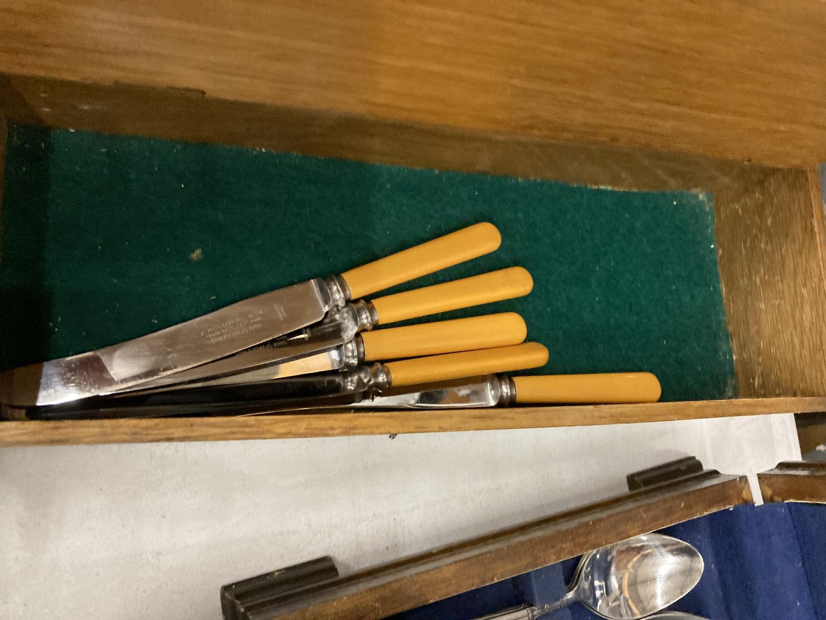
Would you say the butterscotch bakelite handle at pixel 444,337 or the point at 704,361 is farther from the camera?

the point at 704,361

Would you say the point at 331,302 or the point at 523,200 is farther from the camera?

the point at 523,200

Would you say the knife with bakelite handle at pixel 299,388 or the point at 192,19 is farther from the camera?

the knife with bakelite handle at pixel 299,388

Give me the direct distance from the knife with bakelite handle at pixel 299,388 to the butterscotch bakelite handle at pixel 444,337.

7.4 centimeters

